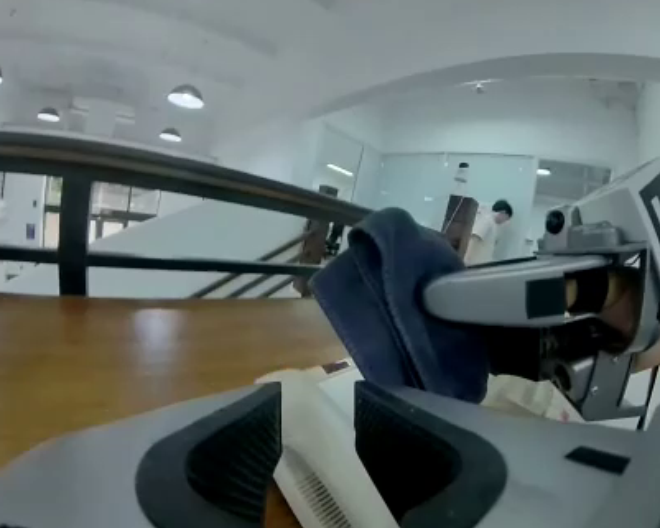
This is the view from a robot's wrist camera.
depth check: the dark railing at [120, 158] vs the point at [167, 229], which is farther point at [167, 229]
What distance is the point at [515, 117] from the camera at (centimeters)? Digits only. 295.6
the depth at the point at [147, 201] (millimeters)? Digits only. 4080
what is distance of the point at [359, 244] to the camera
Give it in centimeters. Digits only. 14.5
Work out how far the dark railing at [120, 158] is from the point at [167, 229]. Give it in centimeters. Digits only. 160.5
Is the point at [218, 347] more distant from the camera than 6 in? Yes.
